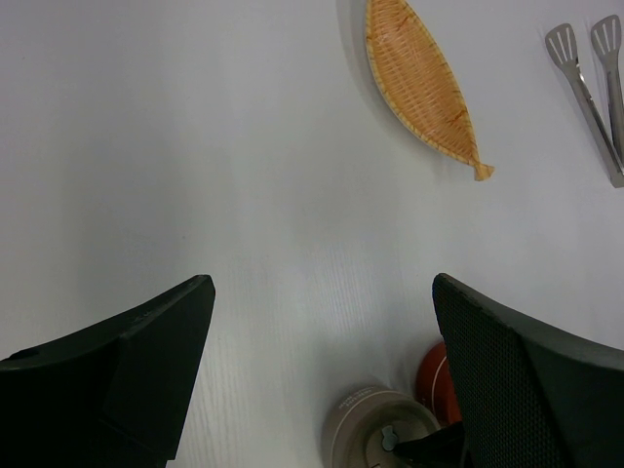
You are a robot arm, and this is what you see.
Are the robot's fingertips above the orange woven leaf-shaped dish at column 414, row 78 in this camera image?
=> No.
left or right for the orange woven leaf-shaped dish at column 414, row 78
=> Right.
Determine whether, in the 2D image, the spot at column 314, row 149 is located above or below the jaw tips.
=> Above.
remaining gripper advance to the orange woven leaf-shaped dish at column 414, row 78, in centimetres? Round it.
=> 38 cm.
